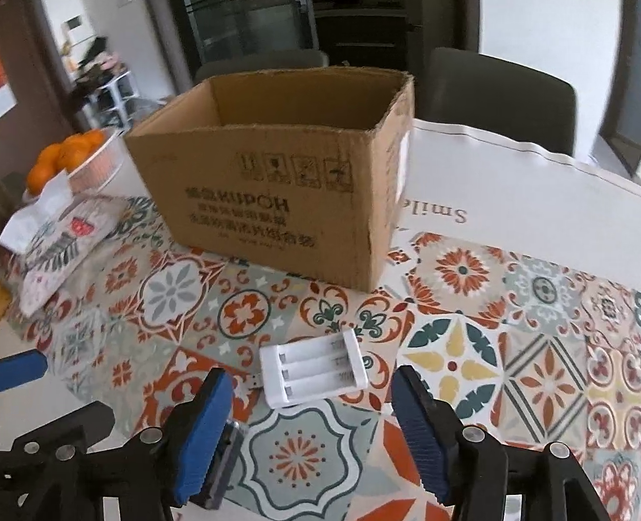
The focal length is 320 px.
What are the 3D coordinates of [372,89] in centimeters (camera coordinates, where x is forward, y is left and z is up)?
(26.9, -5.0, 16.5)

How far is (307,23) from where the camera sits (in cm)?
115.4

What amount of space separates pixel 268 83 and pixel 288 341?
26.5cm

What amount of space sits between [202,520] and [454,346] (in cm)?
23.6

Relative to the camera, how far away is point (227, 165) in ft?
0.707

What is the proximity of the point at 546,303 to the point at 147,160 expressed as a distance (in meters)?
0.394

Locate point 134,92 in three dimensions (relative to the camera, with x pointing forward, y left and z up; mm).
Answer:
(1513, 1130, 1084)

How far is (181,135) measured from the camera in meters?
0.208

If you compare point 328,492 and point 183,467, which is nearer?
point 183,467

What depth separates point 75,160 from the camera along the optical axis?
0.421 meters

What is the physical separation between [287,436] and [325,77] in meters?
0.318

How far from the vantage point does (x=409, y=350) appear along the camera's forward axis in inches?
9.19

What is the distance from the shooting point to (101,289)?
1.046 feet

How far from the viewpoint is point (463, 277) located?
275mm

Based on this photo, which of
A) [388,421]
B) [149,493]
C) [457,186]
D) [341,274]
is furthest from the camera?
[457,186]

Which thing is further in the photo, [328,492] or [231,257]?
[231,257]

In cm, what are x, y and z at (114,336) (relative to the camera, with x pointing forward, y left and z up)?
(27.1, 21.5, -7.4)

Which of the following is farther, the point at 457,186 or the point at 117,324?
the point at 457,186

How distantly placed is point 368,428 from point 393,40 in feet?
10.758

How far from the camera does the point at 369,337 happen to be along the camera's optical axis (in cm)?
24.6

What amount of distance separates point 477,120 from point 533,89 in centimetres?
16.5

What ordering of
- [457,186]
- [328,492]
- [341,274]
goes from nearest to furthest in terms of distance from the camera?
1. [328,492]
2. [341,274]
3. [457,186]

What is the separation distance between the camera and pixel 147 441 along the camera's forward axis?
66 millimetres
